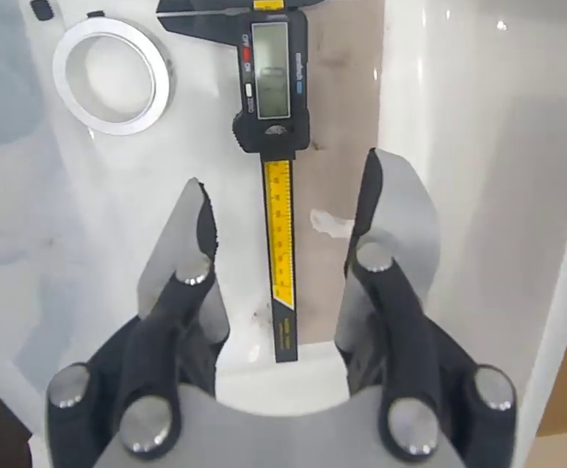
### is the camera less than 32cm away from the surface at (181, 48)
Yes.

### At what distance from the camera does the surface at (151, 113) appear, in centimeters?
Close to 15.1cm.

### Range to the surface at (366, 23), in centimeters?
Roughly 14.8cm from the viewpoint.

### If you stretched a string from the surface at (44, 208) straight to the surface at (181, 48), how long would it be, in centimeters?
Roughly 11.3cm.

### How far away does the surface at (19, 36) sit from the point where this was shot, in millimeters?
137mm or so.

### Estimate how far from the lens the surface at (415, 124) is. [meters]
Close to 0.177m.

